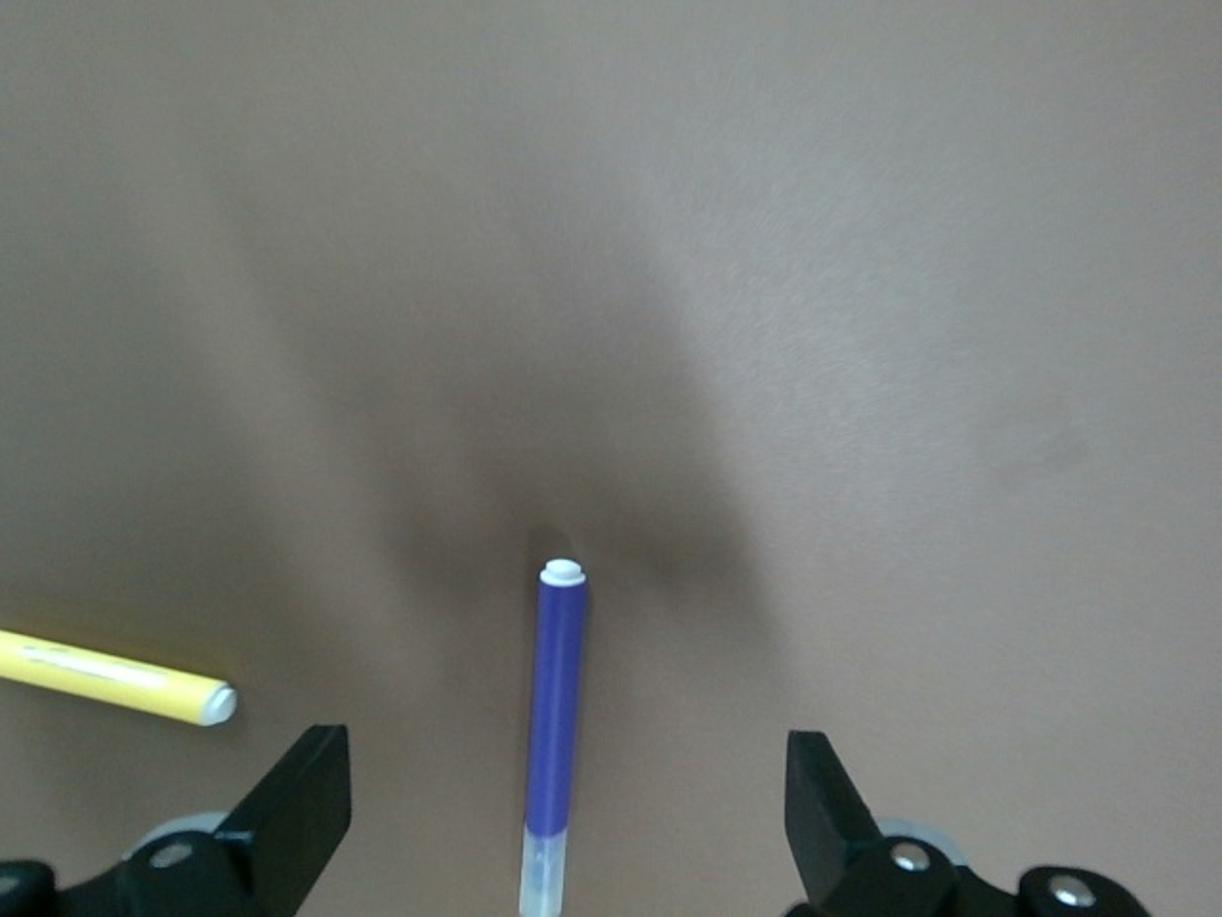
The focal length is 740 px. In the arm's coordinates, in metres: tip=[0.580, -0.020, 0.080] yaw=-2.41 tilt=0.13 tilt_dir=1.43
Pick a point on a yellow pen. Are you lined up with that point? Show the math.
Yellow pen: at (180, 696)
Spot straight below the gripper: (612, 604)
Offset right in the image ≈ -0.157 m
Offset up in the image ≈ -0.034 m
Image right, in the arm's axes = (cos(yaw), sin(yaw)) = (cos(-2.41), sin(-2.41)) = (-0.744, -0.668)
Image up, in the arm's axes = (-sin(yaw), cos(yaw)) = (0.668, -0.744)
Move = offset right * image right + offset up * image up = -0.157 * (-0.744, -0.668) + (-0.034) * (0.668, -0.744) = (0.094, 0.130) m
Goal = tip + move = (0.580, -0.020) + (0.094, 0.130) = (0.674, 0.110) m
Distance to move = sqrt(0.094^2 + 0.130^2) = 0.160 m
Lined up (within 0.02 m)? 0.160 >= 0.02, so no
